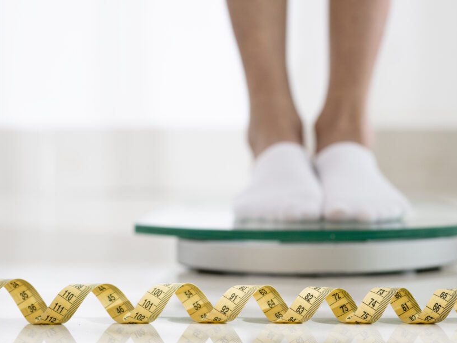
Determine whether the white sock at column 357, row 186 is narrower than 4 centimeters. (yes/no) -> No.
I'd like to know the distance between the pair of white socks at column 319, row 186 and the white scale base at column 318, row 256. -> 11.1 centimeters.
